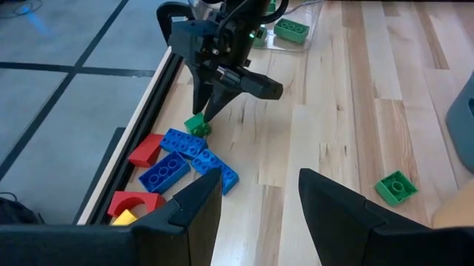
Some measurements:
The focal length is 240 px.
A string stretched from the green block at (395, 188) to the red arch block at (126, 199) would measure 0.344 meters.
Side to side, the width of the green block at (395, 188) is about 0.038 meters.
